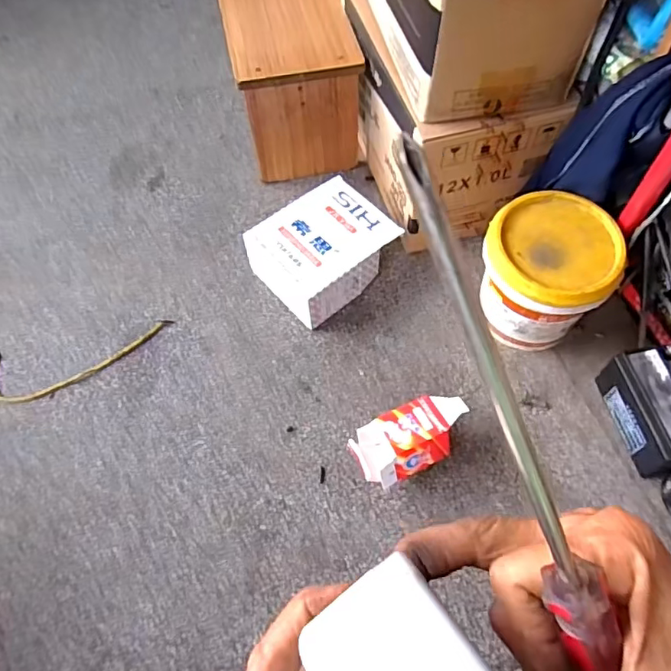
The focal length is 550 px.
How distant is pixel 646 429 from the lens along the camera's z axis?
0.692 metres

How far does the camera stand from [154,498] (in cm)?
73.6

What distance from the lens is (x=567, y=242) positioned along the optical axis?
712 millimetres

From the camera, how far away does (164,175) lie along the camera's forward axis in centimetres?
101.5

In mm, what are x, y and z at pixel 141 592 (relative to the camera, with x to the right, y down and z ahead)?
(-234, 311, 680)

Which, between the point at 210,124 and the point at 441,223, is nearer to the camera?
the point at 441,223

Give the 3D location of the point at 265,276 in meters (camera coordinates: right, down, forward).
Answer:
(-0.107, -0.092, 0.863)

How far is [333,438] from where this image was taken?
2.521 feet

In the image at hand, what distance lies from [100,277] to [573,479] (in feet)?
2.544

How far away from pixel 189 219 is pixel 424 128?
1.462 feet

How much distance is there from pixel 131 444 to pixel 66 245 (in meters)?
0.384

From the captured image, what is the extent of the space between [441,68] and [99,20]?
95.3cm

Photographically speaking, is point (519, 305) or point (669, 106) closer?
point (669, 106)

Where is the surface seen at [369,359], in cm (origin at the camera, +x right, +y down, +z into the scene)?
(5.1, 3.5, 82.6)

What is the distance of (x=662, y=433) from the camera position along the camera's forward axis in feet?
2.191

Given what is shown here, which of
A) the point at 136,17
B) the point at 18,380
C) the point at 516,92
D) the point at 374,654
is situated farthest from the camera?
the point at 136,17

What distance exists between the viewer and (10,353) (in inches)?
33.16

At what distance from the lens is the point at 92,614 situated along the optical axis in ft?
2.188

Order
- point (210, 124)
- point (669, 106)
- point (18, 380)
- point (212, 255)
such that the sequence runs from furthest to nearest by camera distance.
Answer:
point (210, 124)
point (212, 255)
point (18, 380)
point (669, 106)

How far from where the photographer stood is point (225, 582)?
26.78 inches

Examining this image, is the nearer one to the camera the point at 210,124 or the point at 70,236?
the point at 70,236

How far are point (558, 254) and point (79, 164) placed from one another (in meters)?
0.850

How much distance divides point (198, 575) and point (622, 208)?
72.1 centimetres
